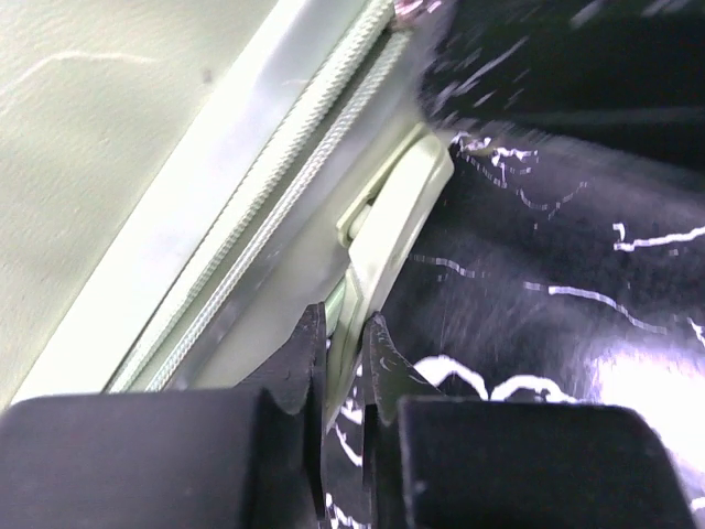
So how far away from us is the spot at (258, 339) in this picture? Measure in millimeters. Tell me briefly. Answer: From the lens, the spot at (258, 339) is about 143 mm away.
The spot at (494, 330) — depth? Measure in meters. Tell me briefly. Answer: The range from the camera to the spot at (494, 330) is 0.191 m.
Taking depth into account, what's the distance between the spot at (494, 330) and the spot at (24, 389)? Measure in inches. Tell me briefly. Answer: Straight-line distance, the spot at (494, 330) to the spot at (24, 389): 6.7 in.
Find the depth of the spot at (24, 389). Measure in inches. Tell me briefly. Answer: Measured from the camera, the spot at (24, 389) is 4.7 in away.
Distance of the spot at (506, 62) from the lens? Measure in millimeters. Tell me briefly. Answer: The camera is separated from the spot at (506, 62) by 78 mm.
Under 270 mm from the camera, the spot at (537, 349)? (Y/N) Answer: Y
